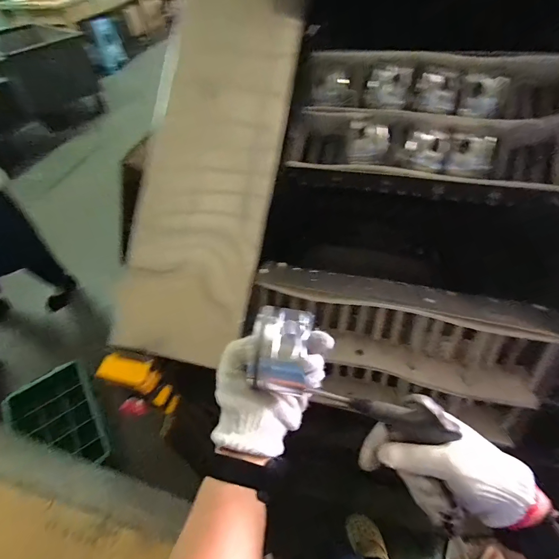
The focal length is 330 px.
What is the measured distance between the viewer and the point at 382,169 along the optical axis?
20.53 inches

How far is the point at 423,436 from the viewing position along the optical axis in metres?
0.289

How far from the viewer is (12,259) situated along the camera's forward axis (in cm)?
185.5

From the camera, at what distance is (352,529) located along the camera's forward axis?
1.046 m

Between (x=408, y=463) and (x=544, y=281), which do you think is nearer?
(x=408, y=463)

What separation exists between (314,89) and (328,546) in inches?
49.94

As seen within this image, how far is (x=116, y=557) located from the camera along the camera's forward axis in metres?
0.438

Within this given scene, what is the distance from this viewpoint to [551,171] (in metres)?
0.494

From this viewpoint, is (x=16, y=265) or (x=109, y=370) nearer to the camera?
(x=109, y=370)

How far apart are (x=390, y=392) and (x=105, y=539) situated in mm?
479

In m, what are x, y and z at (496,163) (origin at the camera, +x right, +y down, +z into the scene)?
(0.329, -0.176, 0.495)

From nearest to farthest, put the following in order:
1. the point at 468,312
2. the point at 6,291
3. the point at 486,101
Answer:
1. the point at 468,312
2. the point at 486,101
3. the point at 6,291

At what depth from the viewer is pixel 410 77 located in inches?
20.51

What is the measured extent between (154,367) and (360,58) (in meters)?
0.583

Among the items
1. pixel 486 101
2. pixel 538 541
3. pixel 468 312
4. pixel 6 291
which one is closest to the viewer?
pixel 538 541

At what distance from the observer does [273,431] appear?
1.116 ft

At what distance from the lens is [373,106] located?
0.545 metres

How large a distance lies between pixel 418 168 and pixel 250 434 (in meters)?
0.454

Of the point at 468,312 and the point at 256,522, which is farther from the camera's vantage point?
the point at 468,312

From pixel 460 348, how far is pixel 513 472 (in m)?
0.234

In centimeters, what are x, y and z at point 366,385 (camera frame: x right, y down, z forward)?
(15.5, 19.0, 58.3)

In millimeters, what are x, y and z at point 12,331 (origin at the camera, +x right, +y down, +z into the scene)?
(-1435, 281, 1757)

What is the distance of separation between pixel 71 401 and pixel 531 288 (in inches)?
64.39
